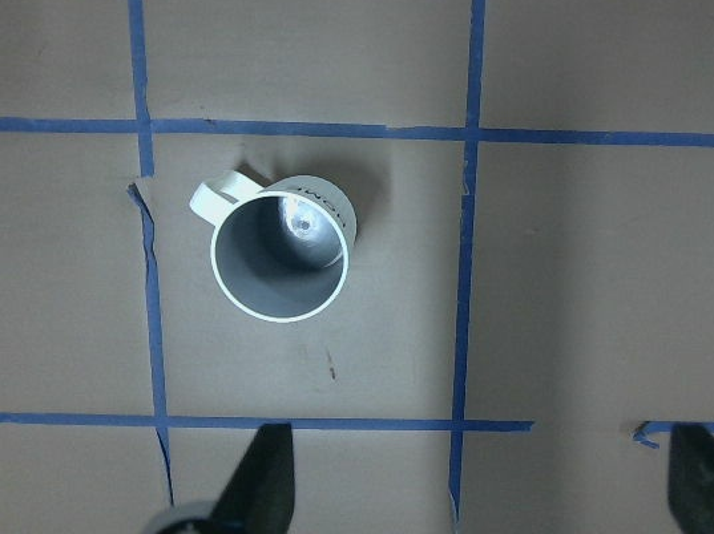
Please say distance from gripper finger tip until the cup @ (282, 253).
A. 33.1cm
B. 21.0cm
A

